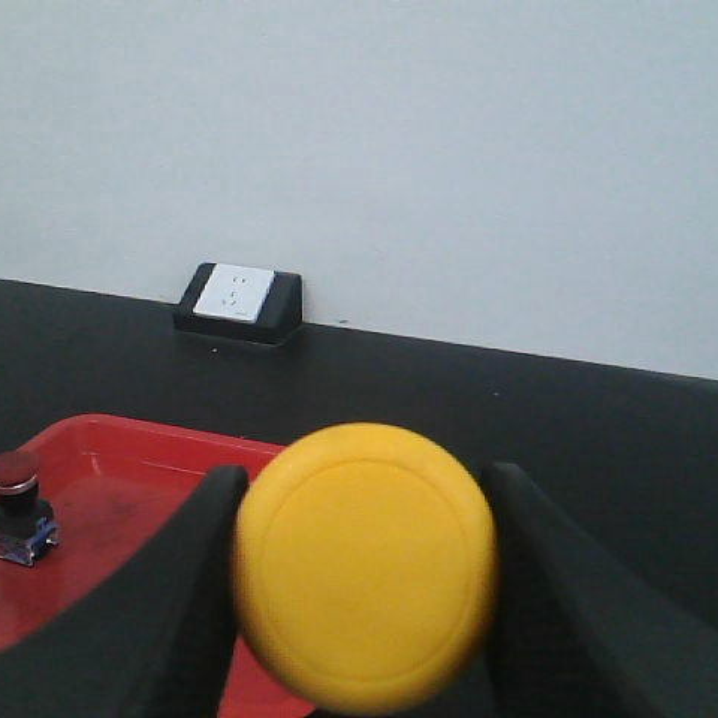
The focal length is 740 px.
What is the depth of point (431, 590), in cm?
10.4
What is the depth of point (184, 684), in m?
0.08
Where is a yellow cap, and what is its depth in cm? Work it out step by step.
Position in the image: (365, 542)
Endpoints: (234, 569), (495, 569)
Apparent span = 495 - 234 = 261 px
Real span ≈ 3.6 cm
Distance from the camera = focal length · real span / apparent span = 740 · 3.6 / 261 = 10.2 cm
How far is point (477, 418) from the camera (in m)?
0.78
